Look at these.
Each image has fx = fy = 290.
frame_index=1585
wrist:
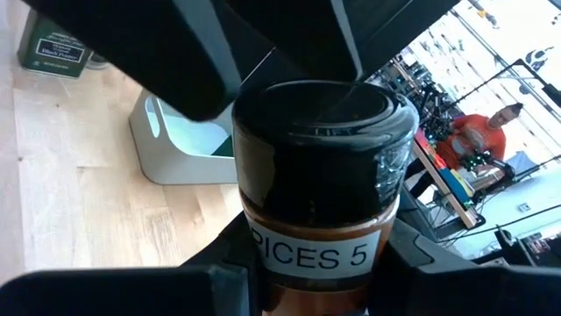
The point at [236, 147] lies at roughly 65 millimetres from the camera.
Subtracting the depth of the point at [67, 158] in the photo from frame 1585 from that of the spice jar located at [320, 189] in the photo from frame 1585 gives -248 millimetres.
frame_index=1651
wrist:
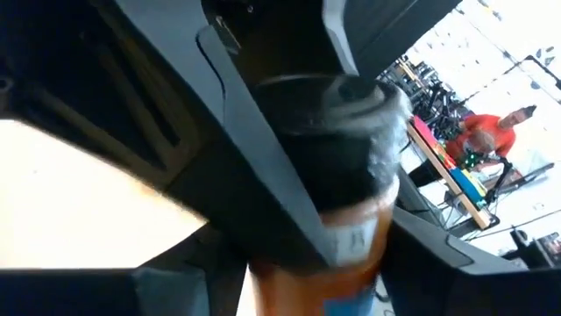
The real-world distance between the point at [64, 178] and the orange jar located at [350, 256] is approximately 331 millimetres.
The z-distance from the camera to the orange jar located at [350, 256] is 74 millimetres.
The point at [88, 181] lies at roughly 311 millimetres from the camera.
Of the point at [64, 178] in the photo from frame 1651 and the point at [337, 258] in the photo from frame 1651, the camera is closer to the point at [337, 258] in the photo from frame 1651.
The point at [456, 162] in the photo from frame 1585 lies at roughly 2777 millimetres from the camera.
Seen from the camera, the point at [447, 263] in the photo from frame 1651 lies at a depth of 61 millimetres.
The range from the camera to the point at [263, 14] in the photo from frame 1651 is 110 millimetres.
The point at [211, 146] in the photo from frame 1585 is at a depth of 482 millimetres.
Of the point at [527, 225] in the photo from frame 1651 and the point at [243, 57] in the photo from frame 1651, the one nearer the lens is the point at [243, 57] in the photo from frame 1651.
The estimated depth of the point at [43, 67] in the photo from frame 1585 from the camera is 334 millimetres.
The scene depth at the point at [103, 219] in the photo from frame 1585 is 298 millimetres.
